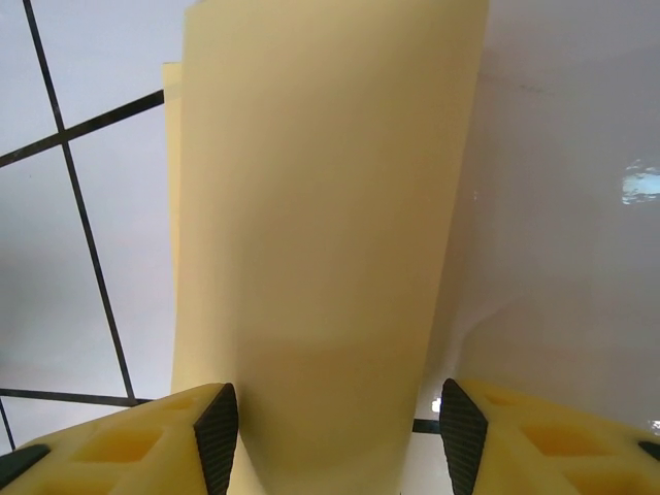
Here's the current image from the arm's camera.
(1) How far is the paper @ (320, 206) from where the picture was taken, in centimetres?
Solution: Close to 9.5 centimetres.
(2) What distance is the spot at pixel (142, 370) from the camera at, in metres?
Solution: The camera is 0.147 metres from the spot at pixel (142, 370).
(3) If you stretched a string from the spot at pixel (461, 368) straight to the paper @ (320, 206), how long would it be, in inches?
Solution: About 2.0 inches apart.
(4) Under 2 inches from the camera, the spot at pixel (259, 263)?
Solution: no
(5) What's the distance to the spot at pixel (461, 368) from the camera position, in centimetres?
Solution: Roughly 9.7 centimetres.
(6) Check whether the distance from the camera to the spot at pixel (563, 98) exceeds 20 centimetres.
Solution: no
